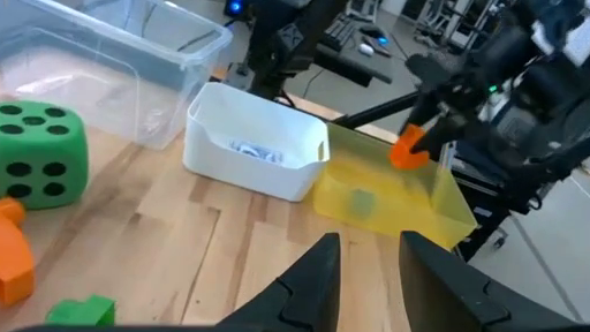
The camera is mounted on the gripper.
In this image, should the gripper shift left or right to widen the gap between itself and the green die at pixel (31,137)? Answer: right
Does a 30 cm forward stroke of the gripper carry the fingertips past the green die? Answer: yes
